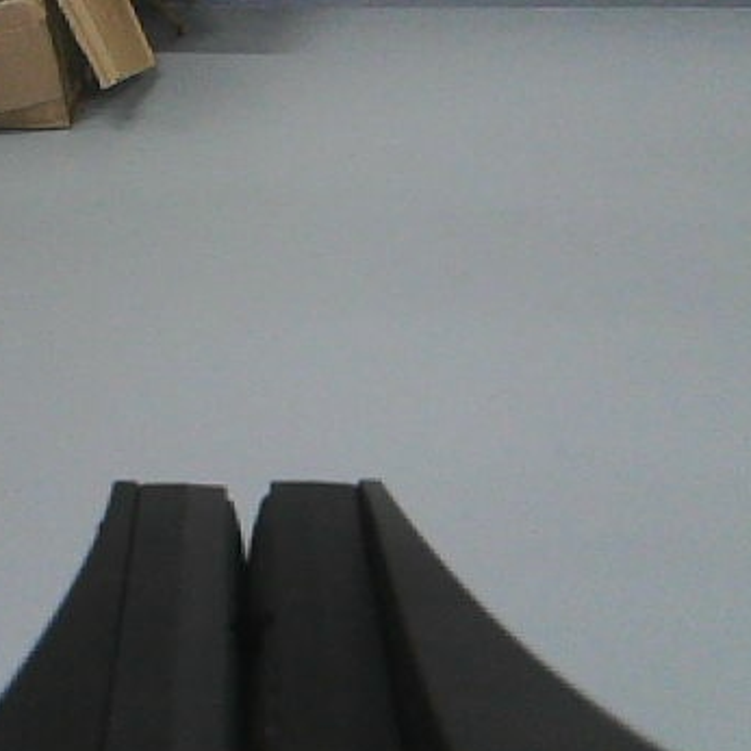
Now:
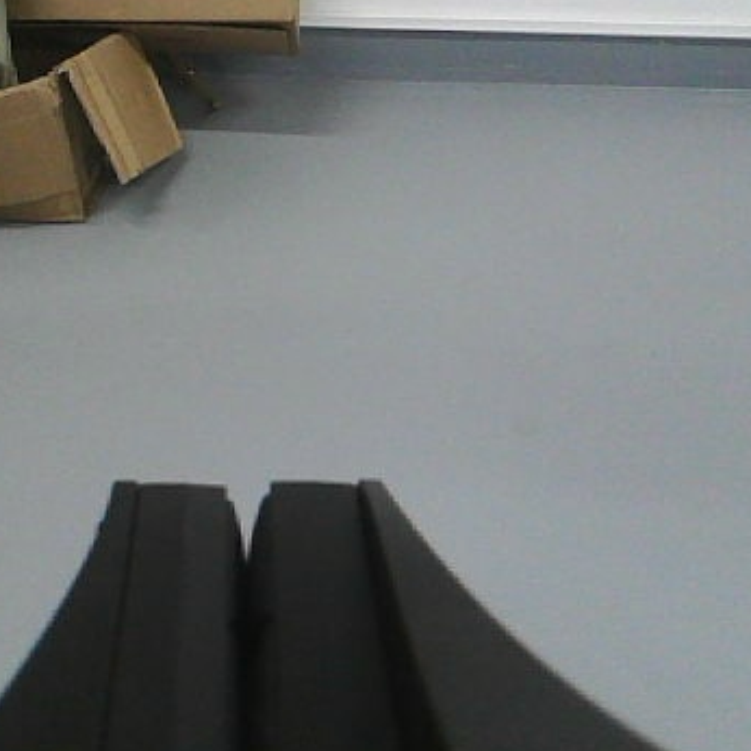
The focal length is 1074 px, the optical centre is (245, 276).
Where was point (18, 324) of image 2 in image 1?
[15, 208]
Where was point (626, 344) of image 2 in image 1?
[543, 209]
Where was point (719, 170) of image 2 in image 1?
[630, 73]
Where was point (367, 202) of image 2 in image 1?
[321, 106]
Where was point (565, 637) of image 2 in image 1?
[484, 421]
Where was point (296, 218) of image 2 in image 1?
[258, 120]
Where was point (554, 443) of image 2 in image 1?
[480, 285]
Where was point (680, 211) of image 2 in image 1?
[594, 107]
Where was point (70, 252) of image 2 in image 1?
[58, 152]
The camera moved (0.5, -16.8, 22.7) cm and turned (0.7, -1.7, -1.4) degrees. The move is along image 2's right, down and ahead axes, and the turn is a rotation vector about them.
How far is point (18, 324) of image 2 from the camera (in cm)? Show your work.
Same point in image 1: (15, 208)
Lens distortion: small
Corrected for the turn = (15, 208) rotated by (-0.7, 1.7, 1.4) degrees = (50, 216)
Shift in y = 216 - 324 = -108 px
Pixels from centre = 216 - 276 = -60 px
Depth = (focal length · move down - pixels from centre · move ahead) / shift = (1074 · (-16.8) - (-60) · 22.7) / (-108) = (-18043.2 - (-1362)) / (-108) = -16681.2 / (-108) = 154.5 cm
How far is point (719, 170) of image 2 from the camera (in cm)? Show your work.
Same point in image 1: (630, 73)
Lens distortion: small
Corrected for the turn = (630, 73) rotated by (-0.7, 1.7, 1.4) degrees = (670, 94)
Shift in y = 94 - 170 = -76 px
Pixels from centre = 94 - 276 = -182 px
Depth = (focal length · move down - pixels from centre · move ahead) / shift = (1074 · (-16.8) - (-182) · 22.7) / (-76) = (-18043.2 - (-4131.4)) / (-76) = -13911.8 / (-76) = 183.0 cm
